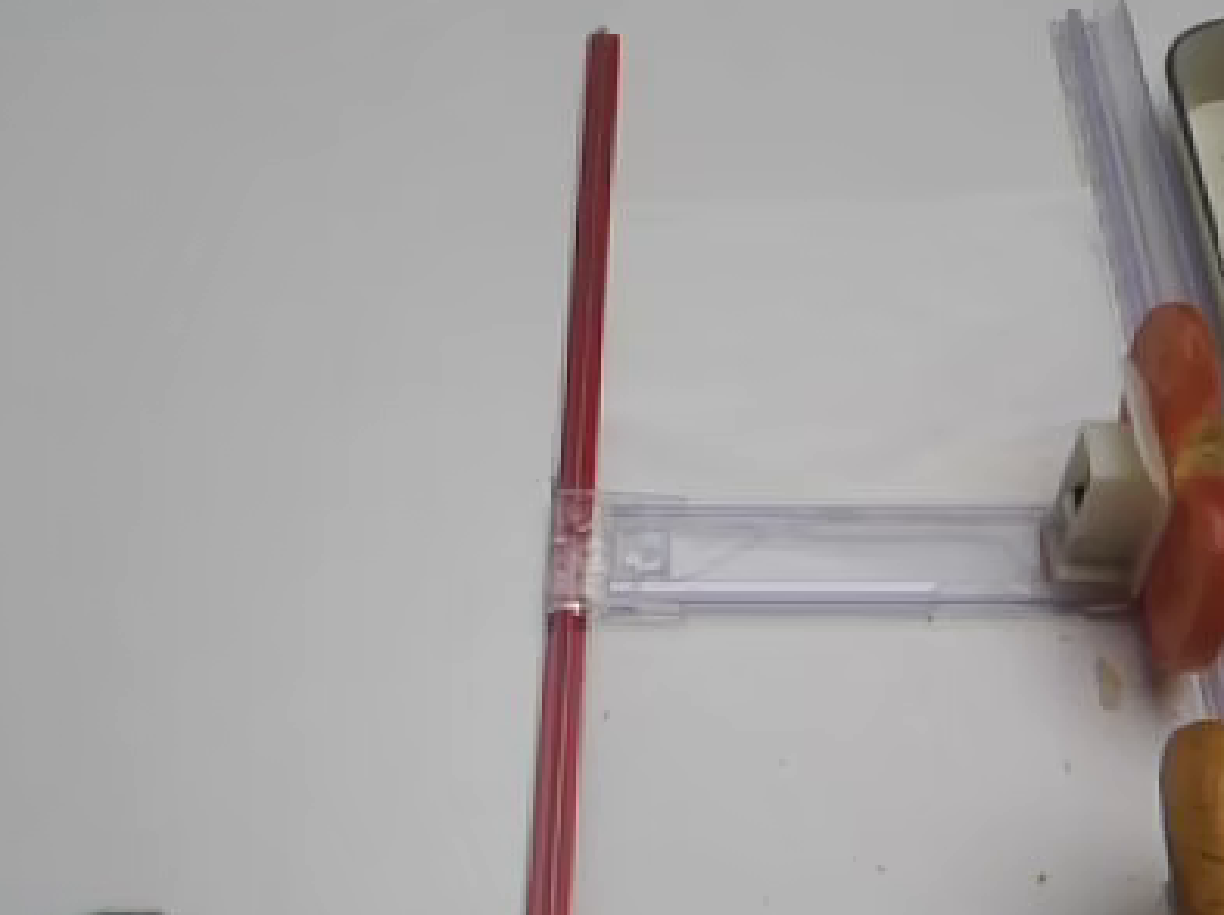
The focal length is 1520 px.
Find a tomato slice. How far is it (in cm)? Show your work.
Pixel: (1191, 583)
Endpoints: (1171, 669), (1217, 475)
Span in the image = sqrt((1217 - 1171)**2 + (669 - 475)**2) = 199 px
Actual span ~ 4.6 cm
Distance from the camera = focal length * actual span / span in the image = 1520 * 4.6 / 199 = 35.1 cm
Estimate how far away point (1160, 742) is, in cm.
37.8
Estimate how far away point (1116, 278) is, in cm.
46.7
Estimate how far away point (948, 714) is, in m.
0.38
